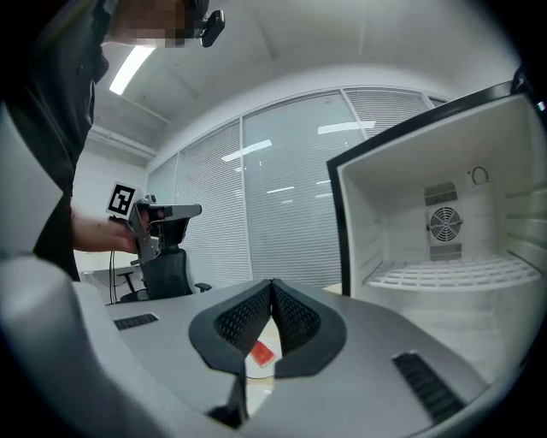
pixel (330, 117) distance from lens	94.0 cm
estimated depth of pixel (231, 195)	118.6 cm
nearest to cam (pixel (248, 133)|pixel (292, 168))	pixel (292, 168)
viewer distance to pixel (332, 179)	24.4 cm
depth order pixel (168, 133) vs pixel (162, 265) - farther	pixel (168, 133)
